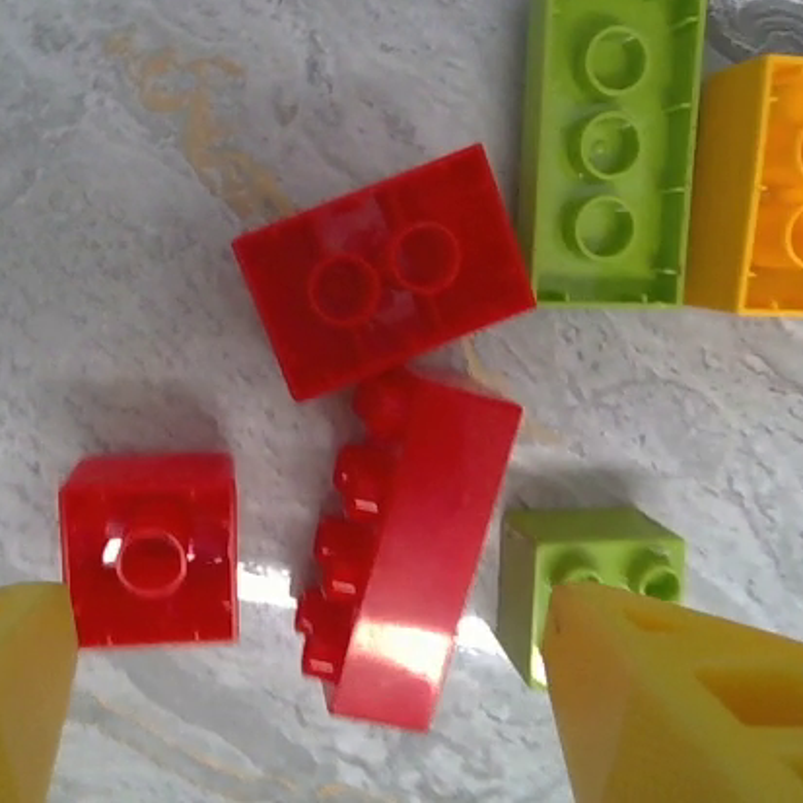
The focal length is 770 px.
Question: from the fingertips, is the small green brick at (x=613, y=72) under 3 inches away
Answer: No.

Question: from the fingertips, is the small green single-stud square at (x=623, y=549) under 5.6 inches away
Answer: Yes.

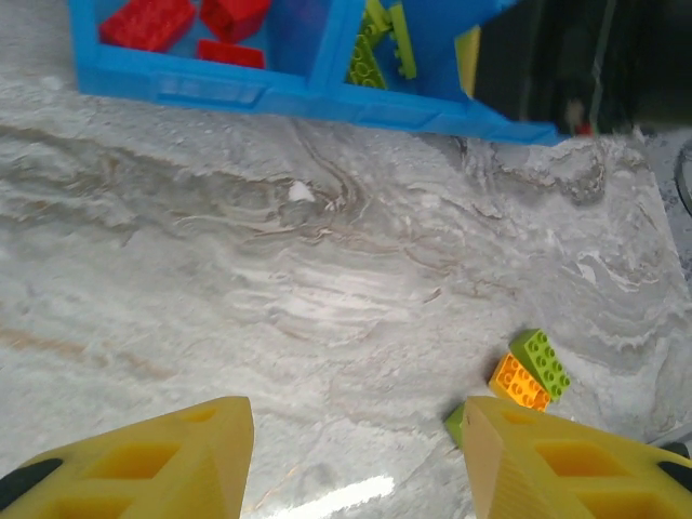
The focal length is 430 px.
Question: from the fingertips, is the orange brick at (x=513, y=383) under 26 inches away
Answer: Yes.

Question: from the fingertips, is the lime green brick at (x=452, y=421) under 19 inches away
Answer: Yes.

